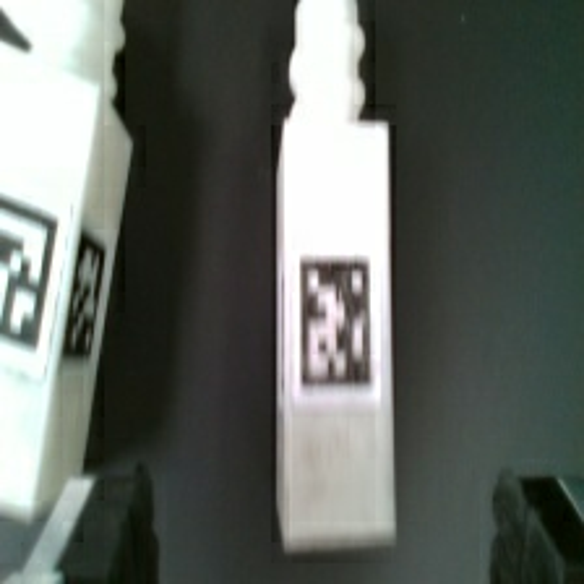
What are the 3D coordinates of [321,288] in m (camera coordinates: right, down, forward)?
(0.007, 0.000, 0.114)

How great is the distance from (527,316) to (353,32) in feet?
0.296

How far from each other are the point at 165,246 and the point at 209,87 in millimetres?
35

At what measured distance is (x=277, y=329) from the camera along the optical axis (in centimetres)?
14.2

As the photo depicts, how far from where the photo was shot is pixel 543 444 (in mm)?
152

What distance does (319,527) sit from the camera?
0.358 feet

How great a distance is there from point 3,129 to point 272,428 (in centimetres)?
9.1

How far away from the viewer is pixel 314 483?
4.34 inches

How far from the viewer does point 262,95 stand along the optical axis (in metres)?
0.148

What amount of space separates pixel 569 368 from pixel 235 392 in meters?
0.124

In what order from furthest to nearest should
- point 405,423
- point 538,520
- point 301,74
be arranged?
point 405,423 > point 301,74 > point 538,520

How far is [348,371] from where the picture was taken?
0.372 feet

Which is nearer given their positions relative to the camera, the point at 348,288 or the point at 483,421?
the point at 348,288

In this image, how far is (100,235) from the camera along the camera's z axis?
0.125 m

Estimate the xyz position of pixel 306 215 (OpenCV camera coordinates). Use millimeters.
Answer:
(3, -11, 115)

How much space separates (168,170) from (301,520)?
0.080m

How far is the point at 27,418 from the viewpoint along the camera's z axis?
4.09 inches

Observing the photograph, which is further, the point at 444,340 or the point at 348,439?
the point at 444,340

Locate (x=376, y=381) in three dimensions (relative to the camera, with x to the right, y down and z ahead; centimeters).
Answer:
(2.2, 1.5, 11.4)

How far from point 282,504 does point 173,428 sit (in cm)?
4.4

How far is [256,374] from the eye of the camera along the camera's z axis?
14.2 cm

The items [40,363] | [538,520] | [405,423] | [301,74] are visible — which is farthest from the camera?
[405,423]
